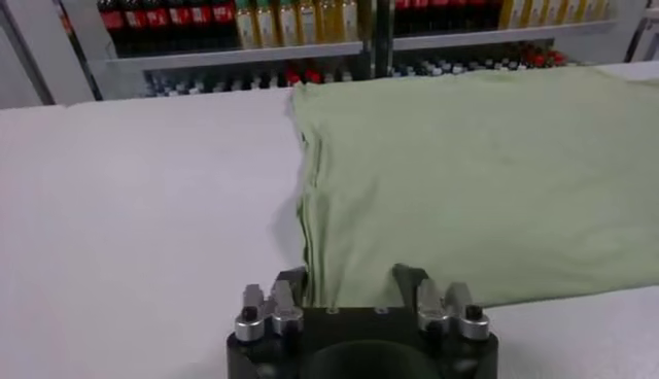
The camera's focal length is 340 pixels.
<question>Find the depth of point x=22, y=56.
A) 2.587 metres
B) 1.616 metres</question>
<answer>B) 1.616 metres</answer>
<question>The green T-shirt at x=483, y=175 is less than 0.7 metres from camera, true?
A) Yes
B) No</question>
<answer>A) Yes</answer>
